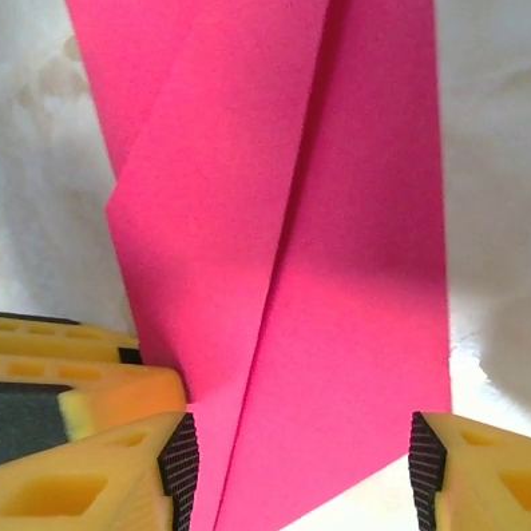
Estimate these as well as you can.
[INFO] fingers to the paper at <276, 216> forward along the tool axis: 0.04 metres.
